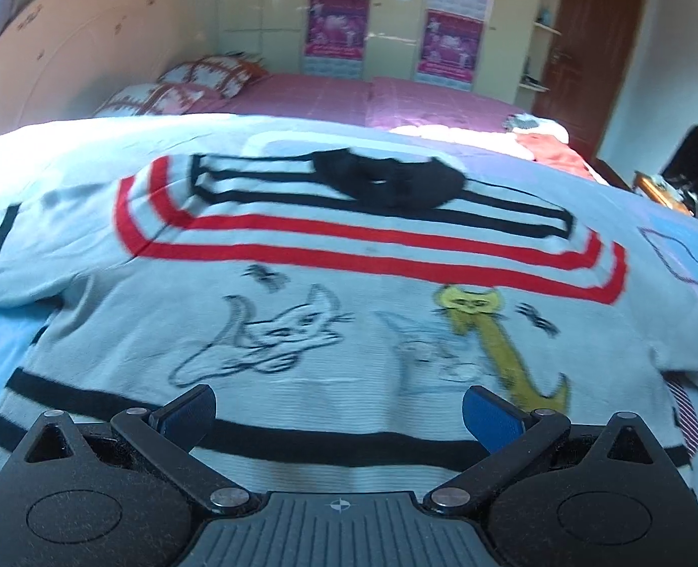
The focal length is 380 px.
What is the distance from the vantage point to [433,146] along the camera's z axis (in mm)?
451

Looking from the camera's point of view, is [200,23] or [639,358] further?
[200,23]

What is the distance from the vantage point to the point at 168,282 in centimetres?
22.9

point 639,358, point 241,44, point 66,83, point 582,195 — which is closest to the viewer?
point 639,358

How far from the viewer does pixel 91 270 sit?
21.4cm

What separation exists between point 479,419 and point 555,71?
343.2cm

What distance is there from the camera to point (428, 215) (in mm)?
324

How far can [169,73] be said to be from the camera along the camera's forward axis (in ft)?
4.666

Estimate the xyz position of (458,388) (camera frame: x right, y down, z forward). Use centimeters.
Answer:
(6.0, 5.7, 19.5)

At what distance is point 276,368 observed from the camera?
194 millimetres

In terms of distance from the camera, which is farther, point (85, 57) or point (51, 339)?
point (85, 57)

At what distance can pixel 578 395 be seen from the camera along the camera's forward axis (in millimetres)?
194

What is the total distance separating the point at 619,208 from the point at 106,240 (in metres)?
0.601

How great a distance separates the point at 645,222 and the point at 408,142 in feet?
1.189

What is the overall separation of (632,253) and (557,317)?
203 millimetres

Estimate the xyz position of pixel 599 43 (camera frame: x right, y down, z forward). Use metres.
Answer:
(2.155, -2.081, 2.188)

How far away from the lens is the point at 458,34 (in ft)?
6.624

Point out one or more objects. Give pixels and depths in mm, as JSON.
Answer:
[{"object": "sweater", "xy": [341, 302], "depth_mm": 237}]
